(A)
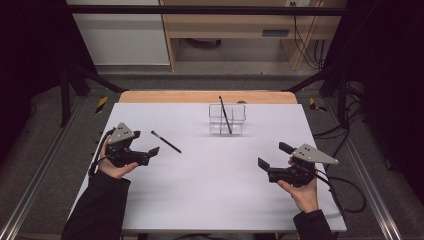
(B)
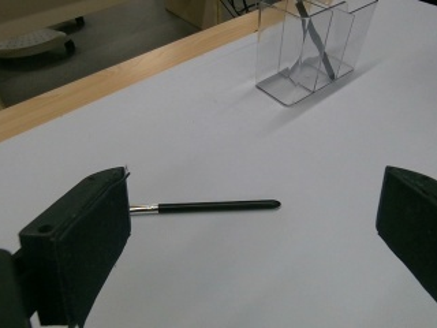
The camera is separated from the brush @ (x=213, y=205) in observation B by 0.251 m.
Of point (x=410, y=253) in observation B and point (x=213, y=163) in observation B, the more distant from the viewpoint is point (x=213, y=163) in observation B.
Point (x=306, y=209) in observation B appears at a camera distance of 0.248 m.
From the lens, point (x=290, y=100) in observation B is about 0.333 m away.
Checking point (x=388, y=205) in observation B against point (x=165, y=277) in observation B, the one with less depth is point (x=388, y=205) in observation B.
